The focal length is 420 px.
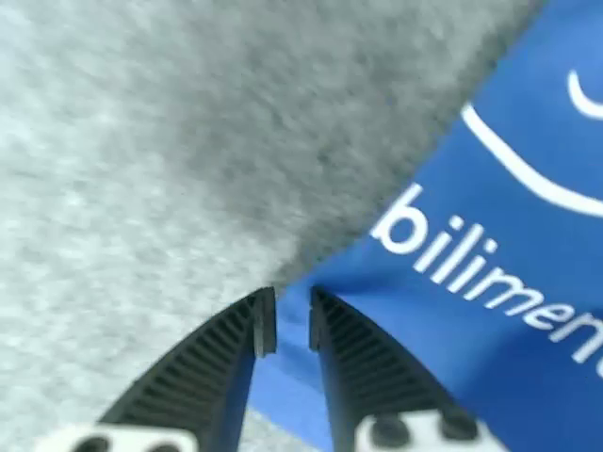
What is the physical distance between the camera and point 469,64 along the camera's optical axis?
0.400 feet

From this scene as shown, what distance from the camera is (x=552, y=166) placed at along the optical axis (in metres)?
0.125

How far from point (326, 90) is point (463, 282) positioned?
0.075 meters

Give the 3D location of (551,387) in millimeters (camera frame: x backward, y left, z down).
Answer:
(-136, -80, 51)

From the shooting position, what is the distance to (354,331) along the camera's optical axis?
109 mm

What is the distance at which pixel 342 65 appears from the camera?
127 mm

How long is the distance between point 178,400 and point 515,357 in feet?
0.367

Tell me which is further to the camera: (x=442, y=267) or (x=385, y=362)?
(x=442, y=267)

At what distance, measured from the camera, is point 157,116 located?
138 mm

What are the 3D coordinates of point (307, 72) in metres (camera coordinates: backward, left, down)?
(-0.128, -0.002, -0.047)

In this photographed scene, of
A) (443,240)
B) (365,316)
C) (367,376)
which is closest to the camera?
(367,376)

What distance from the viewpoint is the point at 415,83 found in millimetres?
125

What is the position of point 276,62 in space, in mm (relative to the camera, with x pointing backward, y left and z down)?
(-129, 7, -50)

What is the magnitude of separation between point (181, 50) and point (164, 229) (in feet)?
0.194

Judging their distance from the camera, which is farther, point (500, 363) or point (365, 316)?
point (500, 363)

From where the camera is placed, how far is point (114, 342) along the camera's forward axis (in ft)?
0.546

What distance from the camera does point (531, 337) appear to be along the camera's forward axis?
141 mm

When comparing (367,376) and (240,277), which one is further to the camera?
(240,277)

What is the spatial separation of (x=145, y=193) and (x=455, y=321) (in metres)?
0.114

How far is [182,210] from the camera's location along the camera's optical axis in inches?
5.79

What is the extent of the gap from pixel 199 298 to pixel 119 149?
5.9cm

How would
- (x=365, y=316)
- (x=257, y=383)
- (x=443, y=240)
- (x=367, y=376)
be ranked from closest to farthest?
(x=367, y=376) → (x=365, y=316) → (x=443, y=240) → (x=257, y=383)

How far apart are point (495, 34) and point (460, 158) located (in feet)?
0.115
